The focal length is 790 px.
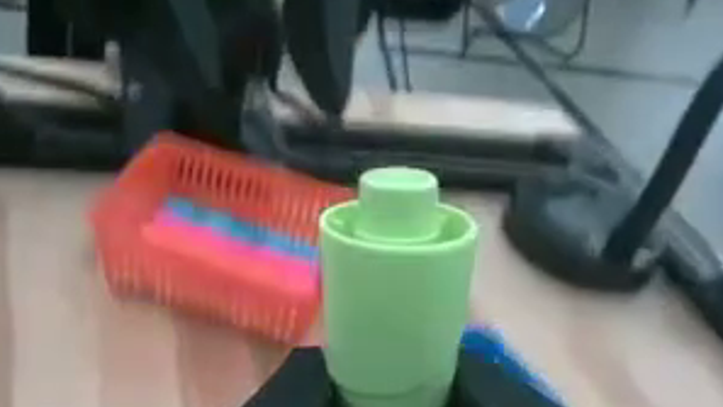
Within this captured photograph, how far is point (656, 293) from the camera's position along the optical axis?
2.078 feet

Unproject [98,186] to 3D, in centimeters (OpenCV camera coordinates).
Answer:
(-19.3, -1.2, 57.0)

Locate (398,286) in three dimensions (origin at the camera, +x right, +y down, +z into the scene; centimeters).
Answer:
(0.4, 0.9, 9.0)

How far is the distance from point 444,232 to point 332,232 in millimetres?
14

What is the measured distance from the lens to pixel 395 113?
75.2 cm

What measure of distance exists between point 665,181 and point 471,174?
6.43 inches

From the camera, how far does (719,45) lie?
162.68 inches

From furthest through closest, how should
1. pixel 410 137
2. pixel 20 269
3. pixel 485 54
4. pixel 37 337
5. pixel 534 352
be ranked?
pixel 485 54, pixel 410 137, pixel 534 352, pixel 20 269, pixel 37 337

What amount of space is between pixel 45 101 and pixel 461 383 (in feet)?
1.912

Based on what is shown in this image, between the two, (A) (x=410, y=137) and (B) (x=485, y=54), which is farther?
(B) (x=485, y=54)

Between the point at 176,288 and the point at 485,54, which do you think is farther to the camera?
the point at 485,54

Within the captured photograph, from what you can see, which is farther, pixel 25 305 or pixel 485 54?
pixel 485 54

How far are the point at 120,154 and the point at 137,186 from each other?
0.248ft

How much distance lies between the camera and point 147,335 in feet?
1.509

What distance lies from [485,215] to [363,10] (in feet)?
1.493

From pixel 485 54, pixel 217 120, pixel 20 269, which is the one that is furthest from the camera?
pixel 485 54

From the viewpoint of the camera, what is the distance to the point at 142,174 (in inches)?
20.70

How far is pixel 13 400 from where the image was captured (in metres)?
0.399

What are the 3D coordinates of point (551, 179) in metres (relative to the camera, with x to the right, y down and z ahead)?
(0.160, -0.020, 0.684)

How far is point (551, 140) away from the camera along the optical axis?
768 millimetres

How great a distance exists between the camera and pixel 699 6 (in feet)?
15.173

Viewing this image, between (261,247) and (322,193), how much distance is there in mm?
66

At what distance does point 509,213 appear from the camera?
648 millimetres
